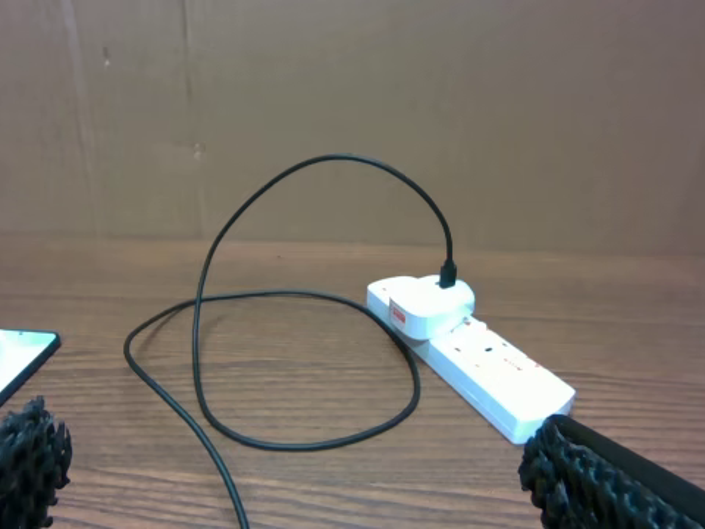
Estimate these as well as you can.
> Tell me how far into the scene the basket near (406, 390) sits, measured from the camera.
I can't spot any basket.
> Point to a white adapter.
(420, 306)
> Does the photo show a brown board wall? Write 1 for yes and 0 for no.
1
